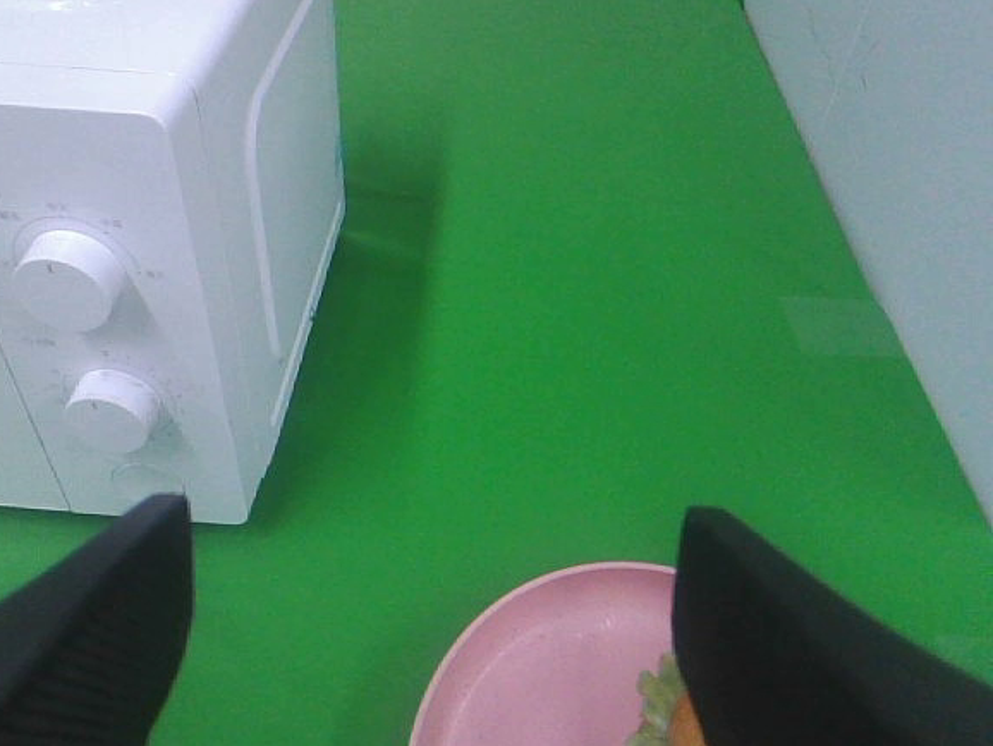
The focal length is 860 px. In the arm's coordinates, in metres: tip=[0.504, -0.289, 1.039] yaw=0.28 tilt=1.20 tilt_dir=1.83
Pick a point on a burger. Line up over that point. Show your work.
Burger: pixel (670, 733)
Spot straight below the gripper: below the picture
Error right in the picture: about 0.097 m
Error up in the picture: about 0.068 m
Picture right, in the arm's axes = (cos(yaw), sin(yaw)) = (cos(0.28), sin(0.28)) = (0.961, 0.276)
Picture up, in the arm's axes = (-sin(yaw), cos(yaw)) = (-0.276, 0.961)
Move = error right * picture right + error up * picture up = 0.097 * (0.961, 0.276) + 0.068 * (-0.276, 0.961) = (0.074, 0.092) m
New position = tip + move = (0.504, -0.289) + (0.074, 0.092) = (0.578, -0.197) m
Distance to move = sqrt(0.074^2 + 0.092^2) = 0.118 m
Lined up before moving (within 0.02 m)? 0.118 >= 0.02, so no
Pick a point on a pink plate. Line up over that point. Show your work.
Pink plate: pixel (530, 686)
Spot straight below the gripper: below the picture
Error right in the picture: about 0.056 m
Error up in the picture: about 0.114 m
Picture right, in the arm's axes = (cos(yaw), sin(yaw)) = (cos(0.28), sin(0.28)) = (0.961, 0.276)
Picture up, in the arm's axes = (-sin(yaw), cos(yaw)) = (-0.276, 0.961)
Move = error right * picture right + error up * picture up = 0.056 * (0.961, 0.276) + 0.114 * (-0.276, 0.961) = (0.022, 0.125) m
New position = tip + move = (0.504, -0.289) + (0.022, 0.125) = (0.526, -0.164) m
Distance to move = sqrt(0.022^2 + 0.125^2) = 0.127 m
Lined up before moving (within 0.02 m)? 0.127 >= 0.02, so no
